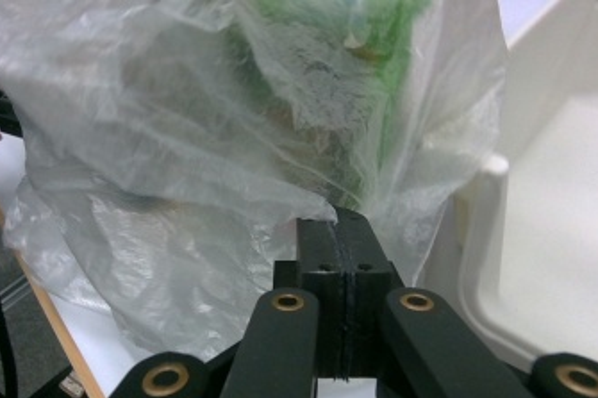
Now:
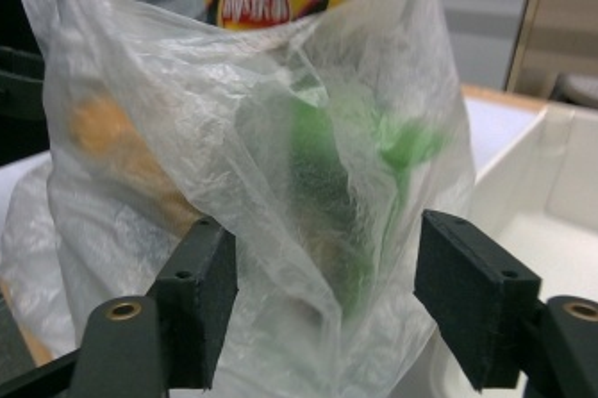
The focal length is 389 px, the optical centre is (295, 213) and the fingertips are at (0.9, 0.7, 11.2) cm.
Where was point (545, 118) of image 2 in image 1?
out of view
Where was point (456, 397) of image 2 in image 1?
[492, 312]
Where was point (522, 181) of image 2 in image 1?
[575, 53]
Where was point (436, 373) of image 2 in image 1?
[466, 286]
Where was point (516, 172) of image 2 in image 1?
[568, 38]
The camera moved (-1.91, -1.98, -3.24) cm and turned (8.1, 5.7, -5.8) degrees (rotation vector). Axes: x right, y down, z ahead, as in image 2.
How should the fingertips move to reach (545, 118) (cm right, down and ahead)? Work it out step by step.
In image 1: out of view, so can't triangulate
Depth by eye: about 26.0 cm
Right of the camera: about 16.9 cm
Down from the camera: about -6.4 cm
From the fingertips = (right, down, depth) - fingertips = (16.9, -6.4, 26.0) - (0.9, 0.7, 11.2) = (16.0, -7.1, 14.8) cm
Is that point where the fingertips would close? no
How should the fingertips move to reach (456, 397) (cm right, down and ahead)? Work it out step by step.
In image 1: (492, 312)
Lens distortion: small
Corrected for the turn = (492, 312) rotated by (-8.1, -5.7, 5.8) degrees = (440, 385)
Parallax in x = 440 - 456 = -16 px
Pixels from centre = 440 - 295 = 145 px
Depth = (focal length * move right - pixels from centre * move ahead) / parallax = (389 * (-1.91) - 145 * (-3.24)) / (-16) = (-742.99 - (-469.8)) / (-16) = -273.19 / (-16) = 17.1 cm
Right of the camera = (x - centre x) * depth / focal length = (456 - 295) * 17.1 / 389 = 7.1 cm
Down from the camera = (y - centre y) * depth / focal length = (397 - 213) * 17.1 / 389 = 8.1 cm
From the fingertips = (right, down, depth) - fingertips = (7.1, 8.1, 17.1) - (0.9, 0.7, 11.2) = (6.2, 7.4, 5.9) cm
Is that point where the fingertips would close? no
